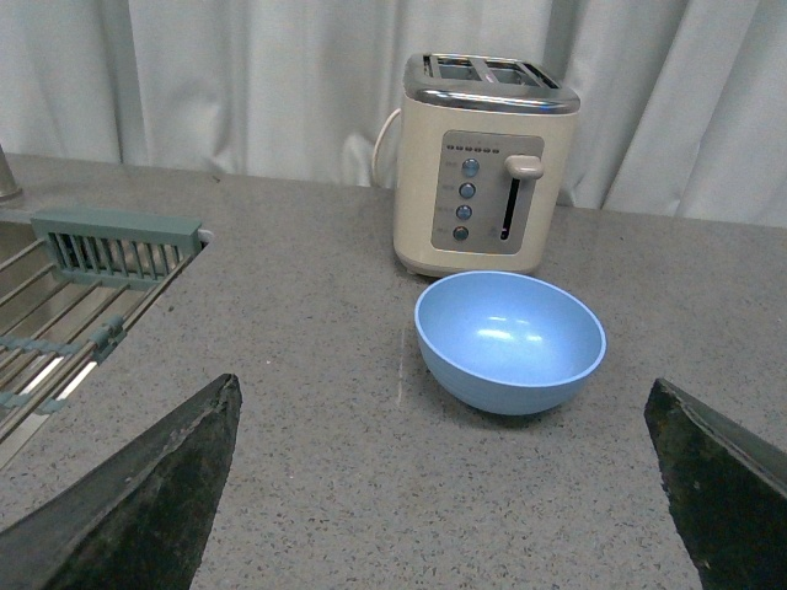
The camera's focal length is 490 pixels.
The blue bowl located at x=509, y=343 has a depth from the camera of four hundred thirteen millimetres.
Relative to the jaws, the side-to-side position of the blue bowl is eighty-eight millimetres to the right.
